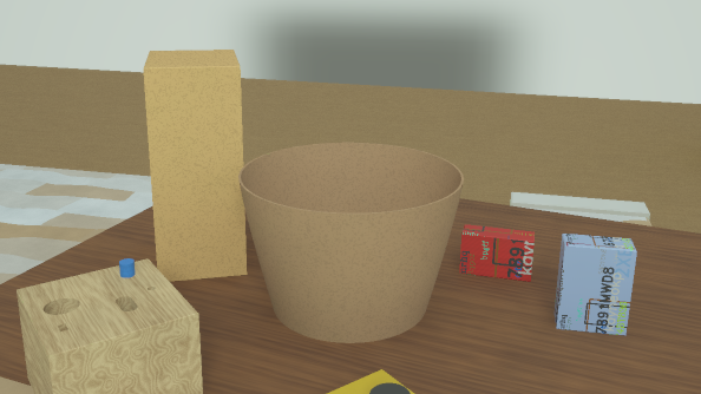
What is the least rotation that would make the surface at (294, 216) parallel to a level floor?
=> ~81 degrees
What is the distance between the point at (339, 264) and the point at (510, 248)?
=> ~187 millimeters
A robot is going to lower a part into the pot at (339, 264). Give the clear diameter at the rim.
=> ~164 millimeters
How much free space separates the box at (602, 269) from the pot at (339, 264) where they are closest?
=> ~81 millimeters
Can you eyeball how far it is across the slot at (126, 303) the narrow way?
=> ~9 millimeters
